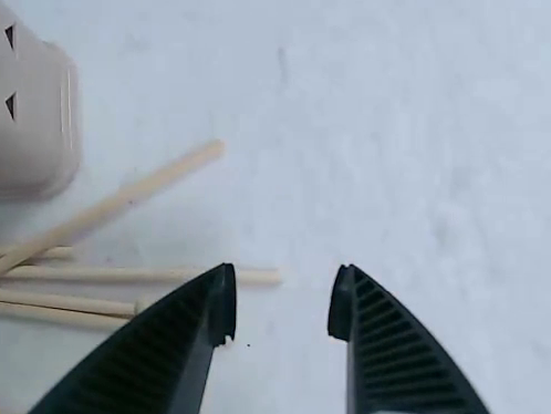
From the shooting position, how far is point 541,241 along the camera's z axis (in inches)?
8.10

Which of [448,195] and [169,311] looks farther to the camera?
[448,195]

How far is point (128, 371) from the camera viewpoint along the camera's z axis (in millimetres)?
92

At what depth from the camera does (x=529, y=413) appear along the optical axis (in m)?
0.195

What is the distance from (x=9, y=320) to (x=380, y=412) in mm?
182

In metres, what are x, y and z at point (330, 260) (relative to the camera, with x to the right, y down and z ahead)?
(0.023, 0.022, 0.208)

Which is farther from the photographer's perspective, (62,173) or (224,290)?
(62,173)

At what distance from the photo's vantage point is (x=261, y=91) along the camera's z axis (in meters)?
0.222

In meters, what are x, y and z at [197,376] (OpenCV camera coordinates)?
(-0.017, 0.037, 0.107)

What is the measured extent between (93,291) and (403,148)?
0.474 feet

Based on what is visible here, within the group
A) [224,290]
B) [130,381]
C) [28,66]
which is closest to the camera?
[130,381]

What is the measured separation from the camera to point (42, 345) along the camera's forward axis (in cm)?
20.8

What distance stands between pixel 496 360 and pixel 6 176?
7.89 inches

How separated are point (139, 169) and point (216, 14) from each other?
79mm

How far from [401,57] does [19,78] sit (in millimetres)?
154

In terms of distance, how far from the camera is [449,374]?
0.309ft

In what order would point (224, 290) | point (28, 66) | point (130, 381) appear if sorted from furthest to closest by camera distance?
point (28, 66), point (224, 290), point (130, 381)

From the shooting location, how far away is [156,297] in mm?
209

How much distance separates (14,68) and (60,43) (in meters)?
0.061

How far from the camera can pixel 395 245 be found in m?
0.208

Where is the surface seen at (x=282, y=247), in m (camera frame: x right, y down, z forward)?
(0.003, 0.017, 0.210)

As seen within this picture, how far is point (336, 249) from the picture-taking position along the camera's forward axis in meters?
0.209

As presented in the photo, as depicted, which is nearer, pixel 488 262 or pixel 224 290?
pixel 224 290
